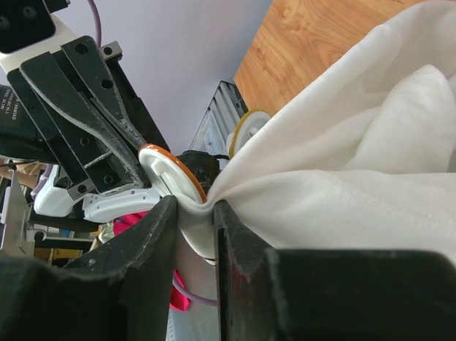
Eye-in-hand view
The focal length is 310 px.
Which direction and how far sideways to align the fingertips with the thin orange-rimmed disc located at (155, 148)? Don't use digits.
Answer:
left: two centimetres
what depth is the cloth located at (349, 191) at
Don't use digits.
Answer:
fourteen centimetres
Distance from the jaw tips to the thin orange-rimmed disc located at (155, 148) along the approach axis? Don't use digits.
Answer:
two centimetres
